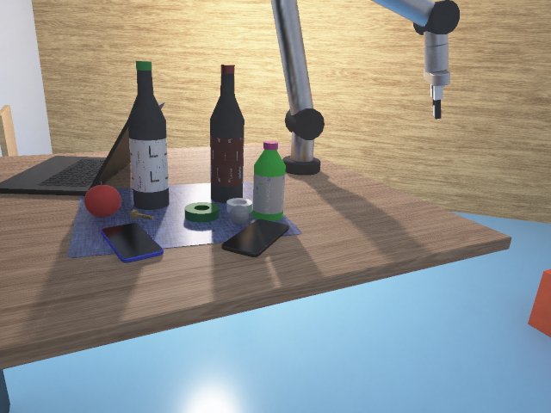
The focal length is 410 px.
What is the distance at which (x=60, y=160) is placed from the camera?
1.19m

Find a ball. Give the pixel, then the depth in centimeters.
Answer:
(238,215), 80.7 centimeters

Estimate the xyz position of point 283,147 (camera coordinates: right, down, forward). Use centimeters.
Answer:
(3.1, -22.6, 158.3)

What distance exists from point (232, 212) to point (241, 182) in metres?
0.16

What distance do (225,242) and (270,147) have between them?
218mm

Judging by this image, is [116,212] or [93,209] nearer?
[93,209]

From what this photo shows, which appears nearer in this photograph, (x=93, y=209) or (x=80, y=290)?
(x=80, y=290)

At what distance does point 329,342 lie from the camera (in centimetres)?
194.7

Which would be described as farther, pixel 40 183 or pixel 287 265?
pixel 40 183

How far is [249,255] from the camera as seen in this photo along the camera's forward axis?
0.70 meters

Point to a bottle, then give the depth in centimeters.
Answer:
(148, 144), 83.9 centimeters

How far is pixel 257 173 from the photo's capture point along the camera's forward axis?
83.4 cm

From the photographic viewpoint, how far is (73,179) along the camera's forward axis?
102.2cm

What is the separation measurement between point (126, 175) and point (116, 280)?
0.58 metres

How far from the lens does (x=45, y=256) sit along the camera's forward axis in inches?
26.29

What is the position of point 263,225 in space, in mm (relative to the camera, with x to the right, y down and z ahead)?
(-23, 38, 810)

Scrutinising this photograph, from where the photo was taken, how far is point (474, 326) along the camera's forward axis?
212.6 centimetres

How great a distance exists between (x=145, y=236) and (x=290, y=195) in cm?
40.4

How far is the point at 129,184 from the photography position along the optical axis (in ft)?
3.45
